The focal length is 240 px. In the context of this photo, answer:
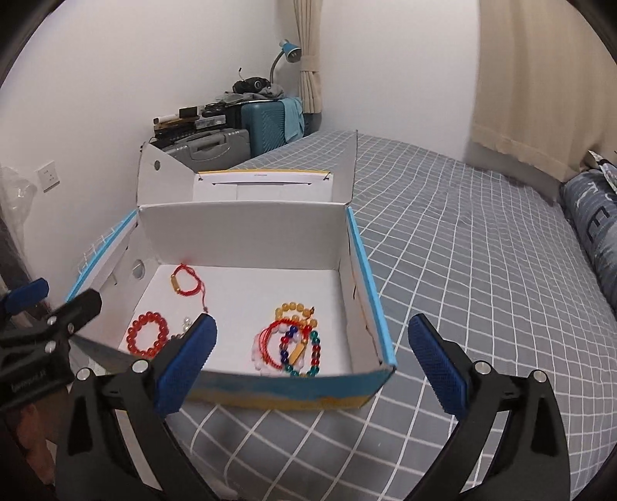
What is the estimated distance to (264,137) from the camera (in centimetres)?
101.3

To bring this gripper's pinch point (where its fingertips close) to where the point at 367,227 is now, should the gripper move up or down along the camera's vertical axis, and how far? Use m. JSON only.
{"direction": "up", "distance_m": 0.089}

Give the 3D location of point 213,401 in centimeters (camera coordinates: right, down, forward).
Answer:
(-11.0, 16.2, 20.1)

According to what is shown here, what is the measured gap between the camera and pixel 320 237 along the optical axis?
1.147ft

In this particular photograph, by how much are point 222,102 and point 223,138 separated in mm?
247

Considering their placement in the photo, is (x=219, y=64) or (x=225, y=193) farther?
(x=219, y=64)

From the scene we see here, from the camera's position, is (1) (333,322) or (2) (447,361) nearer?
(2) (447,361)

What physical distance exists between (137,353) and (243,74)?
4.362 feet

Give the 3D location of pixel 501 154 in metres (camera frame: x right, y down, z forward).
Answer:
(0.918, -0.475, 0.830)

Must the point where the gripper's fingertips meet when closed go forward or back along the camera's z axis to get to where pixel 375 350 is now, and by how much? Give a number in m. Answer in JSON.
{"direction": "forward", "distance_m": 0.048}

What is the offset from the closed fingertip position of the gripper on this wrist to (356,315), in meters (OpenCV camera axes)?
(0.044, 0.035, 0.125)

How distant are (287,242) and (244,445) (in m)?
0.279

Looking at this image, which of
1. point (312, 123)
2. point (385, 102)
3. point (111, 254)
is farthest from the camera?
point (312, 123)

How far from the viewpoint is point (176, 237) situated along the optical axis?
34.0 cm

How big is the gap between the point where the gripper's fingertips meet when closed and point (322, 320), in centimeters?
19.2

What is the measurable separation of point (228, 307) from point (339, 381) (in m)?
0.218

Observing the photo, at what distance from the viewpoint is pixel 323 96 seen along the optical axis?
1170 millimetres

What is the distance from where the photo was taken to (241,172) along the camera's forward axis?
0.533 metres

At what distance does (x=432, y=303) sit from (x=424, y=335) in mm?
287

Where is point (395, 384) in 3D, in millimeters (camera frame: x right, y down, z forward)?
(94, 157, 236)

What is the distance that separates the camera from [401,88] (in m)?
0.940

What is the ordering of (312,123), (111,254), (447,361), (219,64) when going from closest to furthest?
(447,361) → (111,254) → (219,64) → (312,123)

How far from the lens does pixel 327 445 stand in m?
0.178

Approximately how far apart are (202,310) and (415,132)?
1.216 m

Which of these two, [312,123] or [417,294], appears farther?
[312,123]

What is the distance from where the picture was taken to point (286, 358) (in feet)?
0.816

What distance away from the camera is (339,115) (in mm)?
1201
